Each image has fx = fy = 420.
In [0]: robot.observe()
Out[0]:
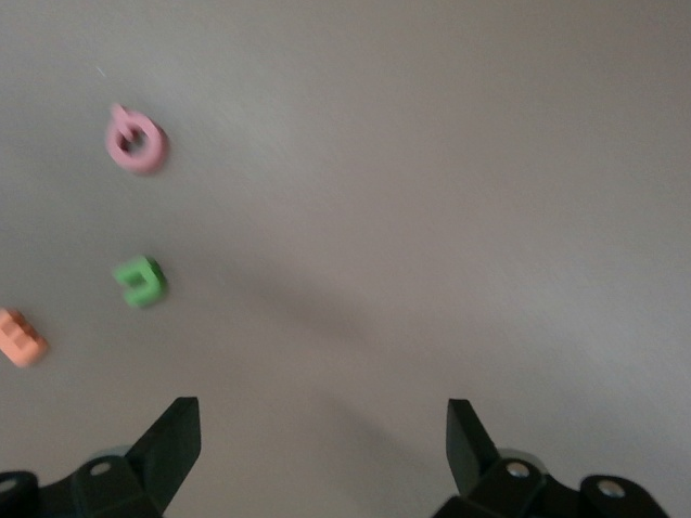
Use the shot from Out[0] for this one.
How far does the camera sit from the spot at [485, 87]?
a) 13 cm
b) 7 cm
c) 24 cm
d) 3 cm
c)
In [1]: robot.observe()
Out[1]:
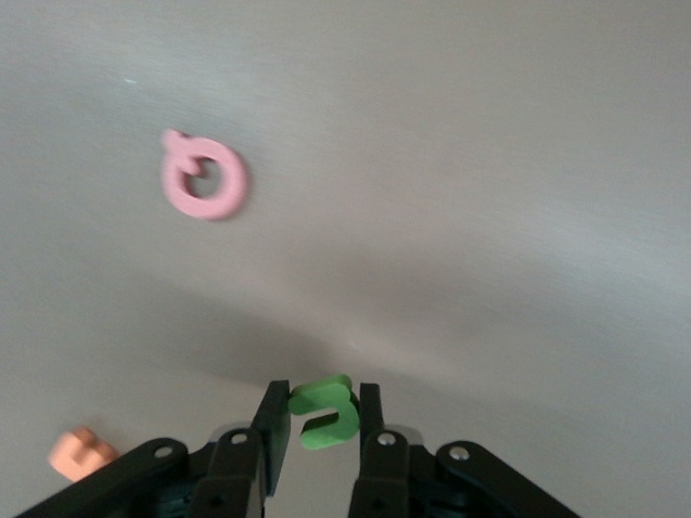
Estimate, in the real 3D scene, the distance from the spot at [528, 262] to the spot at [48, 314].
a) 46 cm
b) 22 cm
b)
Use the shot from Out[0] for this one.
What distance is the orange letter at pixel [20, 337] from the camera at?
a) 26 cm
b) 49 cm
a)
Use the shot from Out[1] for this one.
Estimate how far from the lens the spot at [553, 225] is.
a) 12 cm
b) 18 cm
b)
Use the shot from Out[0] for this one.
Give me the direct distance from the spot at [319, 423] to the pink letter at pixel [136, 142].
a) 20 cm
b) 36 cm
a)
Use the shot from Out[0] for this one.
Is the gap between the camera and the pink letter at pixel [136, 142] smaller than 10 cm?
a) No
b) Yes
a)
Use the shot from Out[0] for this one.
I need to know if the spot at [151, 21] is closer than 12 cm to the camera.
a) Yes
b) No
b)
